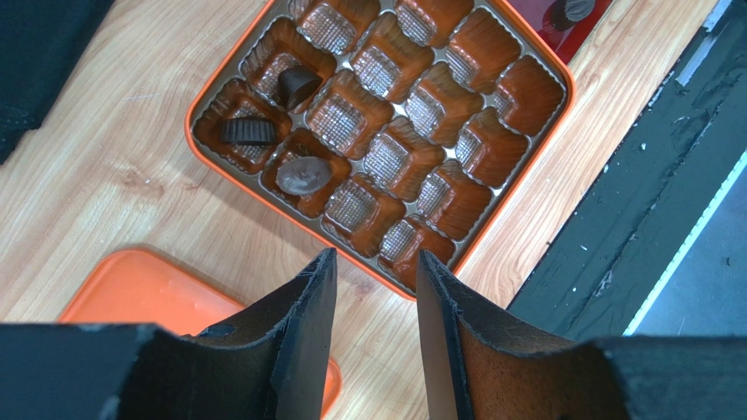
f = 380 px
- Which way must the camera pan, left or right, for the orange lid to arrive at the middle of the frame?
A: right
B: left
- B
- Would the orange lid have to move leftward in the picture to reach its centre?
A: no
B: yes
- A
